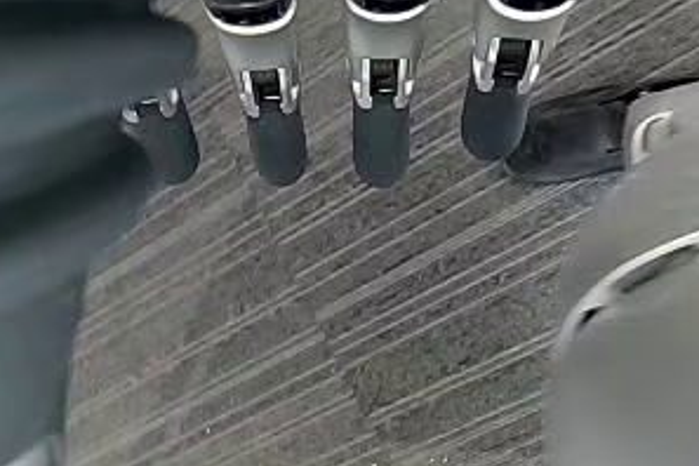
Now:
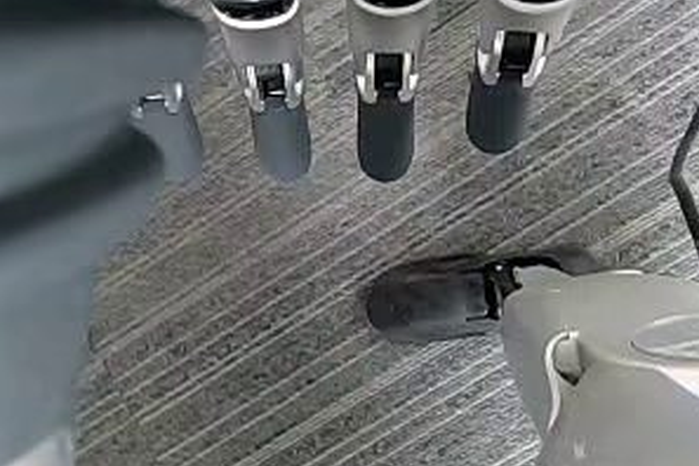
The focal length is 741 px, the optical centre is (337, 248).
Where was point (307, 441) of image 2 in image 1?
[432, 268]
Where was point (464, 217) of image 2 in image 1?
[611, 46]
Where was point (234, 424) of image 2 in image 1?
[364, 249]
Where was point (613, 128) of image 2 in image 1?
out of view
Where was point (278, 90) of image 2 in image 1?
on the gripper
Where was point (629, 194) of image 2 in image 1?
out of view
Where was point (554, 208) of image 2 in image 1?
out of view
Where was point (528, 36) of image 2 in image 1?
on the gripper
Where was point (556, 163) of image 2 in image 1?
out of view
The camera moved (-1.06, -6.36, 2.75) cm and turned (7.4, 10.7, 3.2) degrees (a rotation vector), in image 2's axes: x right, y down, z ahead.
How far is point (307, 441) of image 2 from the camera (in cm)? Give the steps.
In image 1: (432, 268)
Lens distortion: small
With the camera's turn undone = (432, 268) rotated by (-7.4, -10.7, -3.2) degrees = (297, 363)
Shift in y = 363 - 441 = -78 px
Pixels from centre = 363 - 248 = 115 px
Depth = (focal length * move down - pixels from centre * move ahead) / shift = (741 * (-6.36) - 115 * 2.75) / (-78) = (-4712.76 - 316.25) / (-78) = -5029.01 / (-78) = 64.5 cm
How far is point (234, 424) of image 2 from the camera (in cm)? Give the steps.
In image 1: (364, 249)
Lens distortion: small
With the camera's turn undone = (364, 249) rotated by (-7.4, -10.7, -3.2) degrees = (227, 348)
Shift in y = 348 - 424 = -76 px
Pixels from centre = 348 - 248 = 100 px
Depth = (focal length * move down - pixels from centre * move ahead) / shift = (741 * (-6.36) - 100 * 2.75) / (-76) = (-4712.76 - 275) / (-76) = -4987.76 / (-76) = 65.6 cm
